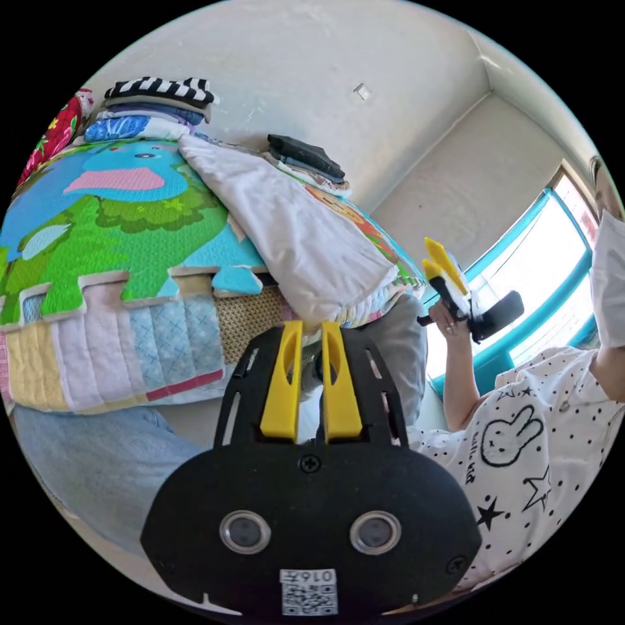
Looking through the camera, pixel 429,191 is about 137.1 cm away.
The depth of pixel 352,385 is 7.8 cm.
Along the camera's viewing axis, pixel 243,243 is 19.6 cm out.
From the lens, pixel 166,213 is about 14.7 cm away.
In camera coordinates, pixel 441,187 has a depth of 127.5 cm.
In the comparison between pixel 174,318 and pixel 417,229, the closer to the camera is pixel 174,318.
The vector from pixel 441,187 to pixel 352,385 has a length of 215.6 cm.
